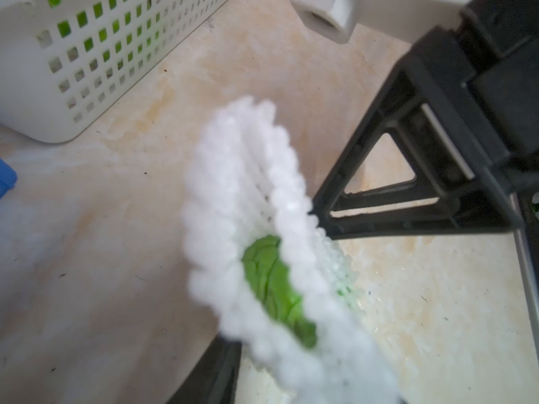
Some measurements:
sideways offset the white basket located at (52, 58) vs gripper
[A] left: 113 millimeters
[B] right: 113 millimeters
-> [A] left: 113 millimeters
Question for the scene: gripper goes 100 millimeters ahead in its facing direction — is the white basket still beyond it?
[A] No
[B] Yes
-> [A] No
